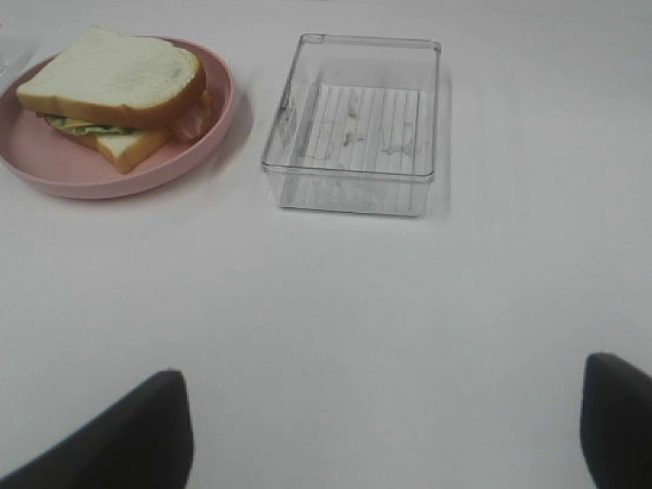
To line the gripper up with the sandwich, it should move 19.9 cm to the left and 1.5 cm up.
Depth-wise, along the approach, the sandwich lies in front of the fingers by 40.2 cm.
